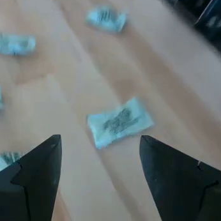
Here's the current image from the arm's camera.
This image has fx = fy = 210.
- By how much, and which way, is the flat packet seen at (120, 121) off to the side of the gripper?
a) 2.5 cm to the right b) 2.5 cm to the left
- a)
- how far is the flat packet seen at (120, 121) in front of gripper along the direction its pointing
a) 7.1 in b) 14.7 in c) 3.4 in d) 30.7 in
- c)
